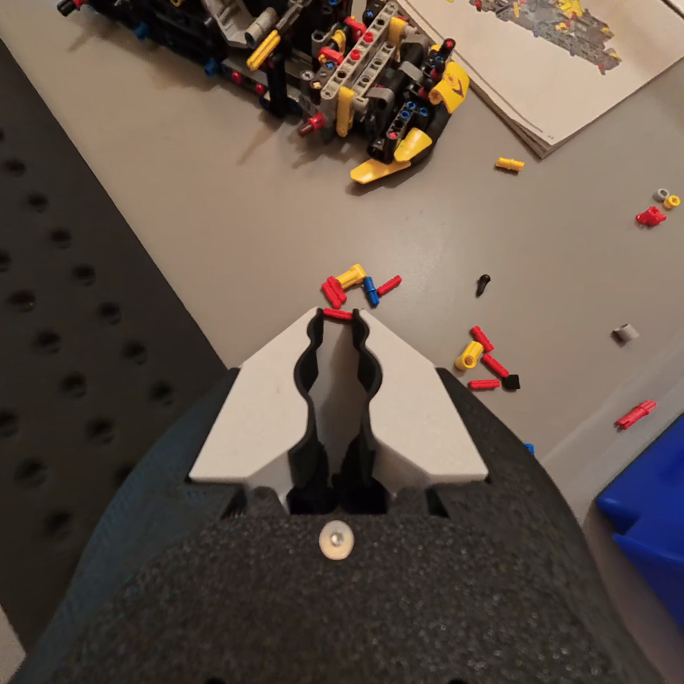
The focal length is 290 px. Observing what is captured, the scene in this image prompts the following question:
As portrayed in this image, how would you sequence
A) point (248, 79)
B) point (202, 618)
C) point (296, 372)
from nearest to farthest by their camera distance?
point (202, 618) < point (296, 372) < point (248, 79)

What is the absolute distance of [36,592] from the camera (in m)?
0.097

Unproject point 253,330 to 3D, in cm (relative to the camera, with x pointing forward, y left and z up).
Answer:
(15.0, 4.6, 0.6)

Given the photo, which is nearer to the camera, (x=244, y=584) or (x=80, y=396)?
(x=244, y=584)

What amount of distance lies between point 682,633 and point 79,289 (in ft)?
1.044

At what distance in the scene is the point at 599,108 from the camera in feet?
0.658

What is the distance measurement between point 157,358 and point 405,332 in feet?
0.393

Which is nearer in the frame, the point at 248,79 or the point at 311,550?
the point at 311,550

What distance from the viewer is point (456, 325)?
16.0cm

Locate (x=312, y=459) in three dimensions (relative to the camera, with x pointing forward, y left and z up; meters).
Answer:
(0.076, 0.008, -0.031)

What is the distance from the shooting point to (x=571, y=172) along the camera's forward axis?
19.0 cm

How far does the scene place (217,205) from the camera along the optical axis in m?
0.163

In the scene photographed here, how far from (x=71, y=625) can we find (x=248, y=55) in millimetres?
254

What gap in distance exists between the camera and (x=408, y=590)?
4.4cm

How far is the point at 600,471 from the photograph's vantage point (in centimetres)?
14.9

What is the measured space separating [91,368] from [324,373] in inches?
3.87

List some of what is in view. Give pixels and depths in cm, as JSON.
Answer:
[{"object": "short red pin", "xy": [337, 315], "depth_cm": 15.2}, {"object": "perforated grey beam", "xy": [349, 65], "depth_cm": 15.9}, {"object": "grey table", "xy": [207, 229], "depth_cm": 15.9}, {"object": "blue pin", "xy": [370, 290], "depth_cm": 15.4}, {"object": "yellow connector", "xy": [351, 276], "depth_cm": 15.3}]

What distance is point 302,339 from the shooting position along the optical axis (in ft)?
0.360
